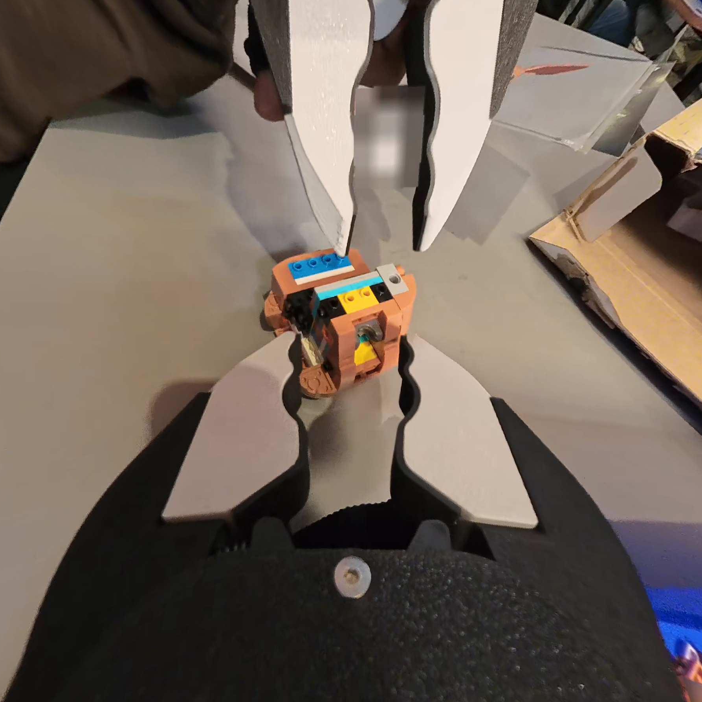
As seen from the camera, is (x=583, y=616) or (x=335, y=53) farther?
(x=335, y=53)

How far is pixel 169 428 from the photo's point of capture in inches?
3.14

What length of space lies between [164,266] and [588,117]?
0.827 ft

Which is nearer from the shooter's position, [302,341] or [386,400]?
[302,341]

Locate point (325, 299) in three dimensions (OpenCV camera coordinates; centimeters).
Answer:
(-1.1, -2.1, 13.3)

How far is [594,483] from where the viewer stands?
192 millimetres

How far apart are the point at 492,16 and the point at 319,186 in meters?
0.080

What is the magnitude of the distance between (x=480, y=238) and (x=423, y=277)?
2.92 inches

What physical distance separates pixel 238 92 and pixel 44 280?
0.203 meters

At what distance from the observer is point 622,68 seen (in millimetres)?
208

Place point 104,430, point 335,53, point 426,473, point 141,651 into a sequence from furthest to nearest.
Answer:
point 104,430, point 335,53, point 426,473, point 141,651

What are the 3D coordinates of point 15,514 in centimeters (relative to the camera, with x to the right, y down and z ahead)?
(-12.9, 6.3, 12.2)

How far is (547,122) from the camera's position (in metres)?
0.176

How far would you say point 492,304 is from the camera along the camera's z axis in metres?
0.232

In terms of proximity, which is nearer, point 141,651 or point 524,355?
point 141,651

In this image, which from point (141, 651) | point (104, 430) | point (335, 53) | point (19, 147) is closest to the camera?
point (141, 651)

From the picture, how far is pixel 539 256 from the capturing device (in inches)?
10.57

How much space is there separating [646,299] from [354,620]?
0.357 meters

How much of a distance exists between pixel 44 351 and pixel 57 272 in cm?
4.4

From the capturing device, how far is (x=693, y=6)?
1416 mm

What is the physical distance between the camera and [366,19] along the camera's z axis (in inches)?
4.14

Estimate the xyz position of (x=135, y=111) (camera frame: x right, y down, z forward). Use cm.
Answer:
(-14.6, -16.2, 22.0)

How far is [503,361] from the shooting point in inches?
8.40
